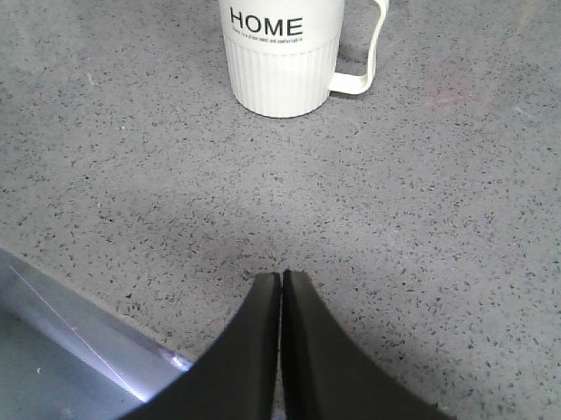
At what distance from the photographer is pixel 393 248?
25.2 cm

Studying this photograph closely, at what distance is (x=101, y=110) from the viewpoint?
322 millimetres

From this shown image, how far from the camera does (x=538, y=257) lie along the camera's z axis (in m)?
0.25

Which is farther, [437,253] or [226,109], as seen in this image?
[226,109]

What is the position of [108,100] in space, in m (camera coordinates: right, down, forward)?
(-0.127, -0.080, 0.328)

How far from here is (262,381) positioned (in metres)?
0.07

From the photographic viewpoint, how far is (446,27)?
0.38 metres

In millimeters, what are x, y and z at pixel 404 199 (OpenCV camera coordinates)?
(76, -6, 274)

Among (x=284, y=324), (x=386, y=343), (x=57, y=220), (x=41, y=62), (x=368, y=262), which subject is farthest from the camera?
(x=41, y=62)

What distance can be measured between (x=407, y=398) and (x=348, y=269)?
18.2 cm

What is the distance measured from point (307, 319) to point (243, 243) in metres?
0.17

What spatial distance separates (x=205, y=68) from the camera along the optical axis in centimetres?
35.1

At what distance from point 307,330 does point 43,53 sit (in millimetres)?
372

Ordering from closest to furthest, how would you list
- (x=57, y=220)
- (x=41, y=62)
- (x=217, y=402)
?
(x=217, y=402)
(x=57, y=220)
(x=41, y=62)

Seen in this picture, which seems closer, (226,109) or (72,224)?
(72,224)

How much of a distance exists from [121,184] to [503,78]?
291 millimetres

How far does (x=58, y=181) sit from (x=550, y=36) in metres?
0.40

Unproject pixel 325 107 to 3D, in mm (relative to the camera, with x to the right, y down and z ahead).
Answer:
(33, -75, 325)

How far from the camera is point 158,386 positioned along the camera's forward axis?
218 millimetres

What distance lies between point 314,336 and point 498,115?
29.4 cm

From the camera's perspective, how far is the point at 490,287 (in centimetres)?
23.8

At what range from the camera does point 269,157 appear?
295 millimetres

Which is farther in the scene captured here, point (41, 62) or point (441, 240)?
point (41, 62)
